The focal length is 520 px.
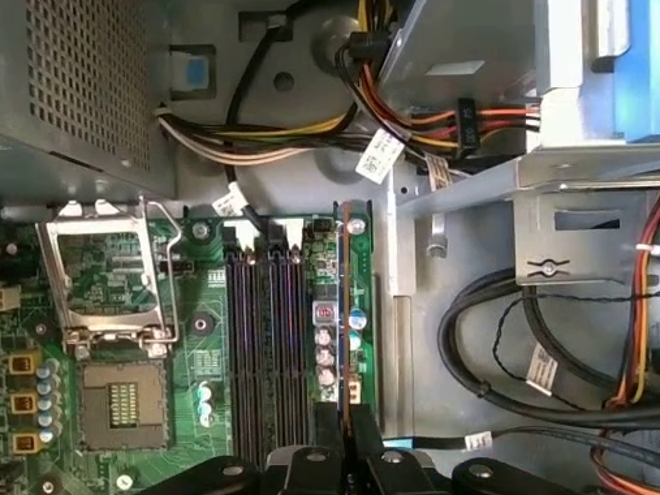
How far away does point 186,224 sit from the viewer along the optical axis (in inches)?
9.26

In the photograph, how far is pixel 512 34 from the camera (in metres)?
0.158

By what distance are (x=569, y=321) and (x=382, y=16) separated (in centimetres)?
16.8

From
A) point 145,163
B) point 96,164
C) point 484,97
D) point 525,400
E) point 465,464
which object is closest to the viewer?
point 465,464

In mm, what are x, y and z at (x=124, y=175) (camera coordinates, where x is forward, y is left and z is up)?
(174, 71, 25)

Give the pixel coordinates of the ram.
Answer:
(344, 308)

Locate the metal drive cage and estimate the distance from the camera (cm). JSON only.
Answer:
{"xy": [568, 241], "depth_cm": 20.2}

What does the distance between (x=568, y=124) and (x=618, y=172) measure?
4.0 centimetres

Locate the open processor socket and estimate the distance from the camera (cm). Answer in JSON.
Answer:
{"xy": [115, 334], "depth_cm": 22.7}

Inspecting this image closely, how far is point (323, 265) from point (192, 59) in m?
0.117

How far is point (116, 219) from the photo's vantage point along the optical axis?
208 millimetres

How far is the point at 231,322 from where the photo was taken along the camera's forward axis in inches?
9.11

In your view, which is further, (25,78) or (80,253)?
(80,253)

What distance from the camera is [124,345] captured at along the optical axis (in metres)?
0.232

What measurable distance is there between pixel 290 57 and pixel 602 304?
194 mm

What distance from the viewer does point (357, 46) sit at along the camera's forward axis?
18.1cm

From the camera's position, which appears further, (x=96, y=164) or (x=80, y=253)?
(x=80, y=253)

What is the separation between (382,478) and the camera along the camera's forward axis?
10.6 centimetres

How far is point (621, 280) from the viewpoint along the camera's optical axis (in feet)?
0.663

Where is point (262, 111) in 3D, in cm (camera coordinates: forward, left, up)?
(24.7, 3.3, 6.5)
